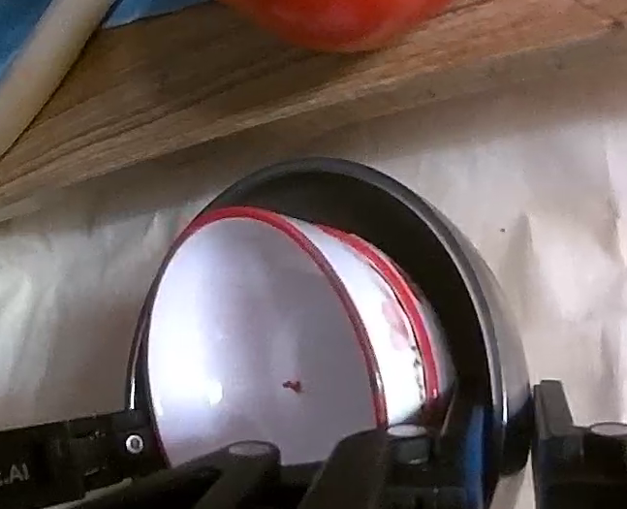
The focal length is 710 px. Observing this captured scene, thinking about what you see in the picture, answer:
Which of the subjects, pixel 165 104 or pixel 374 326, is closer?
pixel 374 326

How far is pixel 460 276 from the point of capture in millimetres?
134

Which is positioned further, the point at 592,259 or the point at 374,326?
the point at 592,259

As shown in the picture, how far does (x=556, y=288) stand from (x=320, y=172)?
6.9 centimetres

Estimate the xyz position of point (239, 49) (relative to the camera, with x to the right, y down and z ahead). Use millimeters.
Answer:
(-21, -54, 187)

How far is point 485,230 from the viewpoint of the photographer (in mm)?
195

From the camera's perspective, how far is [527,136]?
0.609 ft

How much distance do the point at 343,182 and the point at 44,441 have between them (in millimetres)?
96

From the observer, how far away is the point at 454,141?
0.657 feet

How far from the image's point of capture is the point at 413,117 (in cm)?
20.9

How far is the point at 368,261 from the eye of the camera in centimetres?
13.8

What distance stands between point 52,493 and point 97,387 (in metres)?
0.162

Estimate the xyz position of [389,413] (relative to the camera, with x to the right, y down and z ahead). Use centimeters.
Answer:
(1.2, 2.8, 12.2)

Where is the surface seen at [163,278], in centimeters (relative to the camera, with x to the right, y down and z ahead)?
(-3.7, 0.6, 17.5)

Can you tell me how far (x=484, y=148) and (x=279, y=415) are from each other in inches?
3.59

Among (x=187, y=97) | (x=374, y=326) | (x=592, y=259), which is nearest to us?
(x=374, y=326)

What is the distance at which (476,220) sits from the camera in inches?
7.78

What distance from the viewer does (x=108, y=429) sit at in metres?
0.179

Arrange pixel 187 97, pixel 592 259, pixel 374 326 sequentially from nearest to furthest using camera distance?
pixel 374 326 → pixel 592 259 → pixel 187 97

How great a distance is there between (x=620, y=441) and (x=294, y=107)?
10.9 cm

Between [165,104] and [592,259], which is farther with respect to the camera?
[165,104]

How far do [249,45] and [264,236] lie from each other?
57 millimetres

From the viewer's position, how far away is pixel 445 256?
5.39 inches
